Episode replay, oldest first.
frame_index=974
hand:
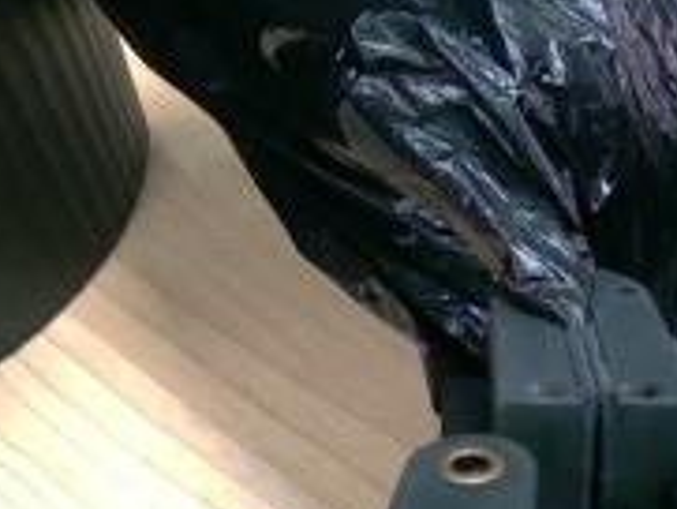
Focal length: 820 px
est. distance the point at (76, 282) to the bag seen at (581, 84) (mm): 184
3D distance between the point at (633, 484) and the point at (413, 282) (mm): 46
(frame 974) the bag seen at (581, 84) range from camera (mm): 106
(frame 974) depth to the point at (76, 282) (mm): 253
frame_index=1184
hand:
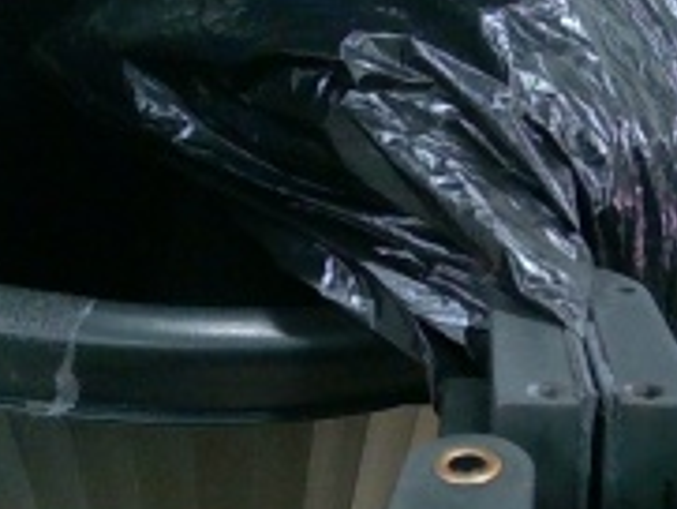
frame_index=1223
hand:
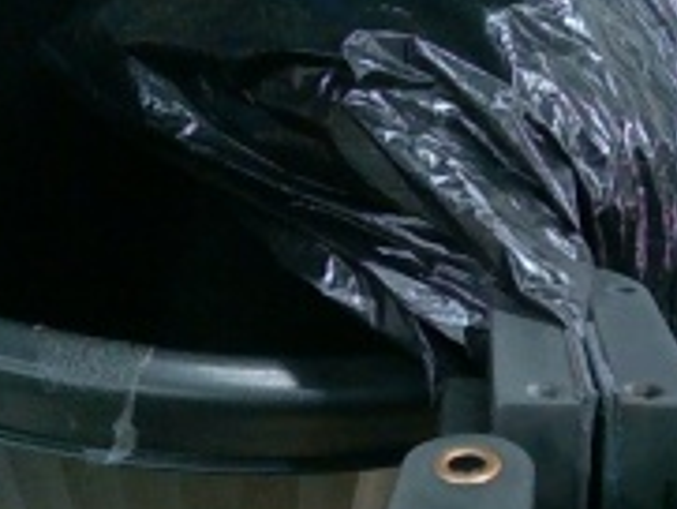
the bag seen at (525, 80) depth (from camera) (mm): 108
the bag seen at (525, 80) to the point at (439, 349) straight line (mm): 39
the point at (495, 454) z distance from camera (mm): 69
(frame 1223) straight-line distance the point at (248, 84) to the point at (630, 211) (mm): 58
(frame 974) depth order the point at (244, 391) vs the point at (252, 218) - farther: point at (252, 218)
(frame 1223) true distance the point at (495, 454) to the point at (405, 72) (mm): 57
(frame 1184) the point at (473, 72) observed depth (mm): 109
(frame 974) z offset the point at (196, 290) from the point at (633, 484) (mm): 177
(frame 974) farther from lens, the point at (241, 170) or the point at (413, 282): point at (241, 170)
